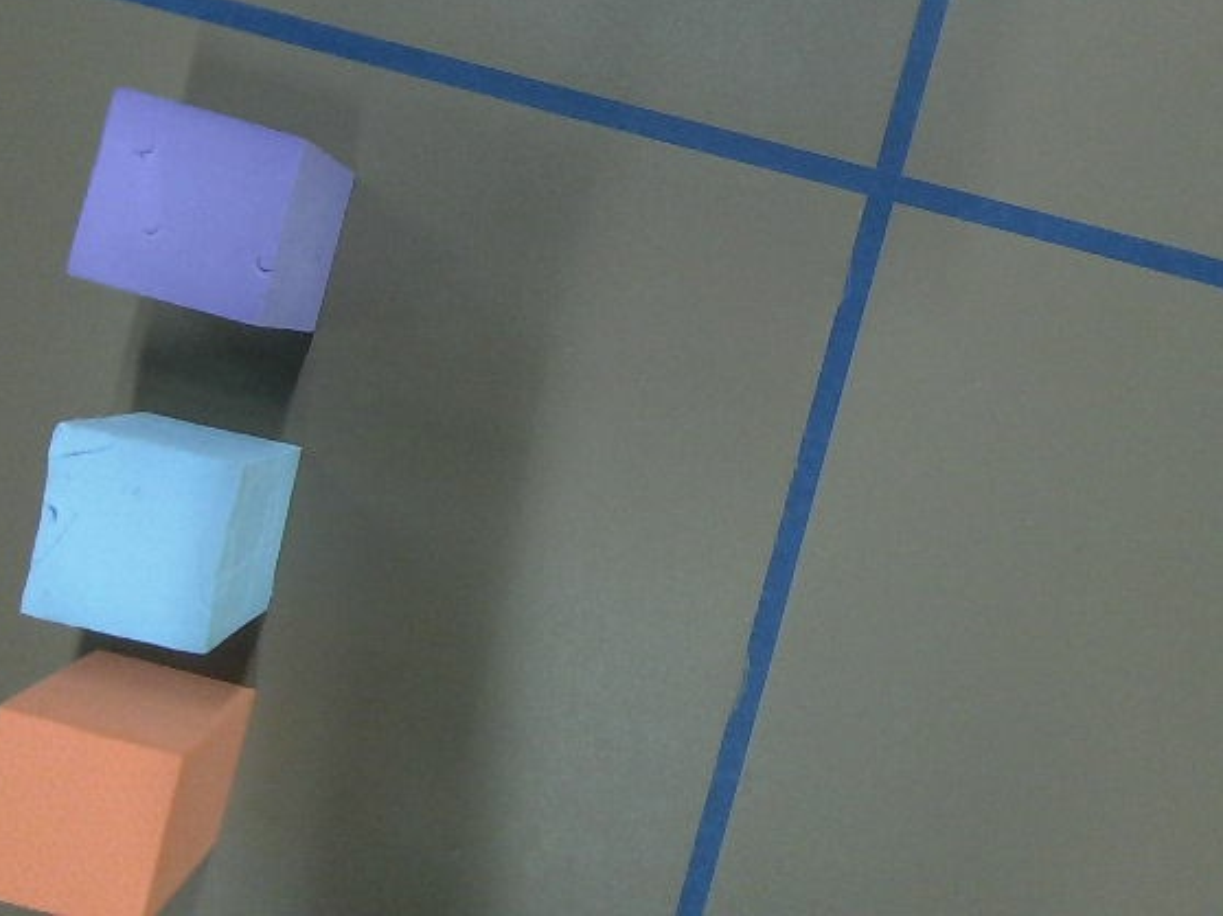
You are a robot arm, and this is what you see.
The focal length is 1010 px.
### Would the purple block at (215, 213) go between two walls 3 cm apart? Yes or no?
No

